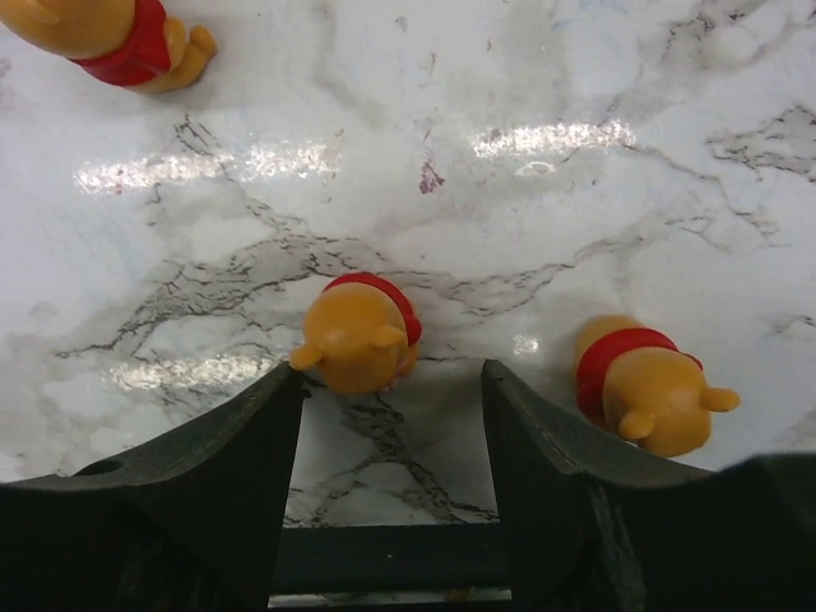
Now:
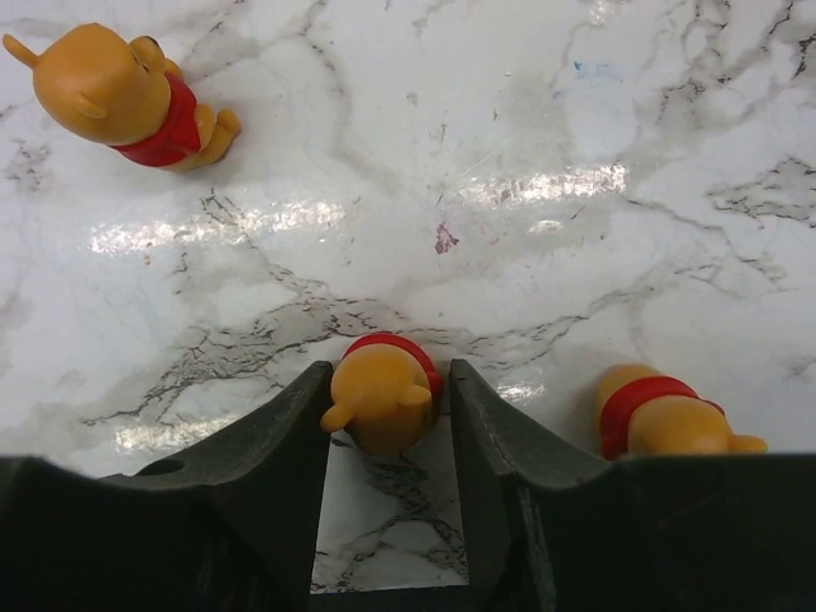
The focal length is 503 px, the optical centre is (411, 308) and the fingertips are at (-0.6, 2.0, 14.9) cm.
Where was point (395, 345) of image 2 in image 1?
[372, 285]
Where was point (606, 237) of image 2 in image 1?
[598, 183]
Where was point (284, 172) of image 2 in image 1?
[263, 99]
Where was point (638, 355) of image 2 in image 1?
[621, 306]
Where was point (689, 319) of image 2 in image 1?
[676, 271]
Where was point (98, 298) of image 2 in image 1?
[68, 228]
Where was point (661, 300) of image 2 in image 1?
[649, 251]
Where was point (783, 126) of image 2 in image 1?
[793, 71]
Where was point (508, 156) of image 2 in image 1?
[500, 91]
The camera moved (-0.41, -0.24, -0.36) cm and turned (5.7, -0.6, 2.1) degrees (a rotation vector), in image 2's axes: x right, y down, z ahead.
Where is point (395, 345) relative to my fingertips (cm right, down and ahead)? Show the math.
In image 1: (372, 285)
Lens distortion: small, but the parallax is too slight for a reliable depth
Depth ≈ 14.0 cm
Right of the camera = (x - centre x) × depth / focal length = (395 - 411) × 14.0 / 503 = -0.4 cm
Down from the camera = (y - centre y) × depth / focal length = (345 - 308) × 14.0 / 503 = 1.0 cm
Offset = (right, down, depth) - fingertips = (-0.4, 1.0, 14.0) - (-0.6, 2.0, 14.9) = (0.2, -1.0, -0.9) cm
Between the fingers? maybe
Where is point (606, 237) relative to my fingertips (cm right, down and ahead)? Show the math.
In image 1: (598, 183)
Lens distortion: small, but the parallax is too slight for a reliable depth
Depth ≈ 14.9 cm
Right of the camera = (x - centre x) × depth / focal length = (606 - 411) × 14.9 / 503 = 5.8 cm
Down from the camera = (y - centre y) × depth / focal length = (237 - 308) × 14.9 / 503 = -2.1 cm
Offset = (right, down, depth) - fingertips = (5.8, -2.1, 14.9) - (-0.6, 2.0, 14.9) = (6.4, -4.1, 0.0) cm
Between the fingers? no
